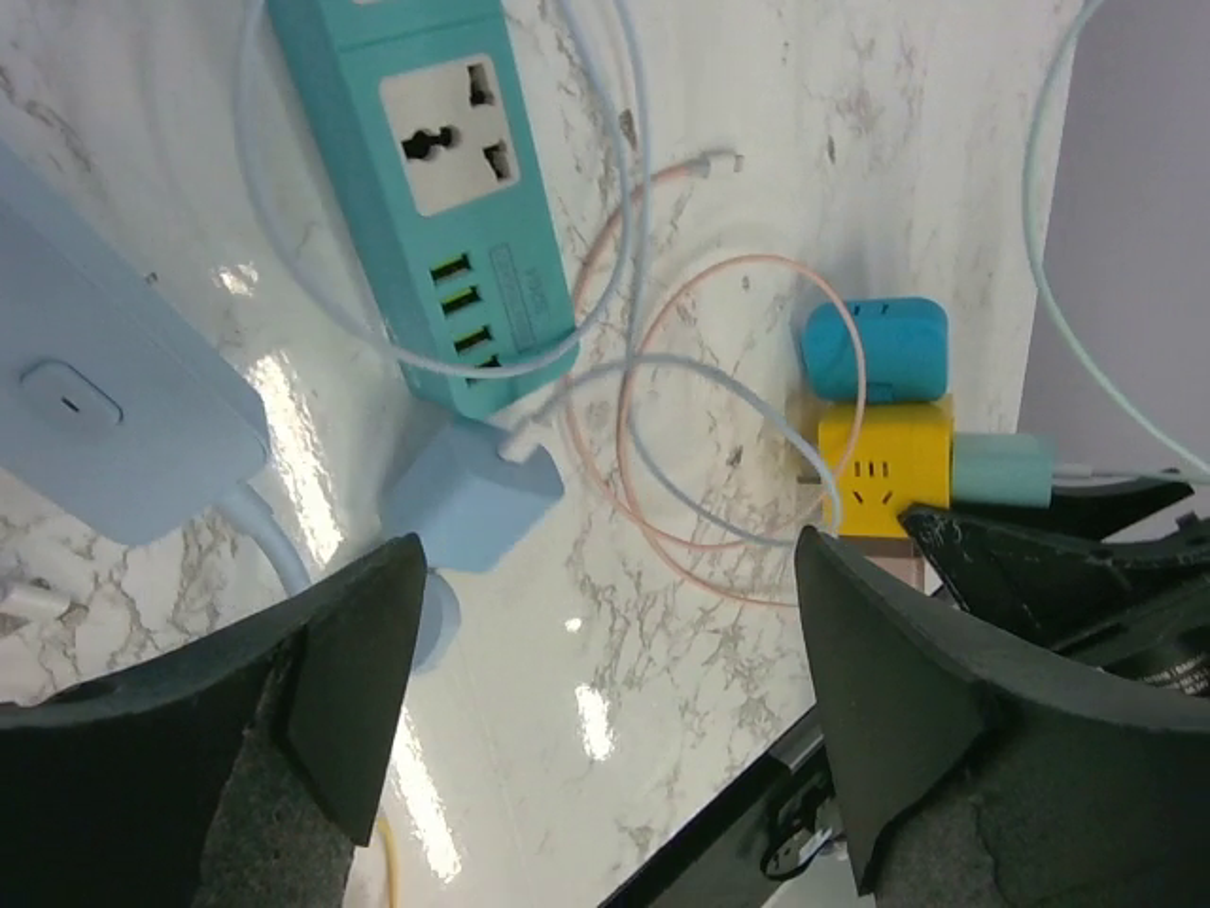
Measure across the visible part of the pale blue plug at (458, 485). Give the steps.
Physical span ≈ 4.3 cm
Edges: (422, 453), (519, 540)
Span in the image = √((519 − 422)² + (540 − 453)²) = 130 px
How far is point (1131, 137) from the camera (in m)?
0.530
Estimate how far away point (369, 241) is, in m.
0.205
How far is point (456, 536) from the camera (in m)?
0.229
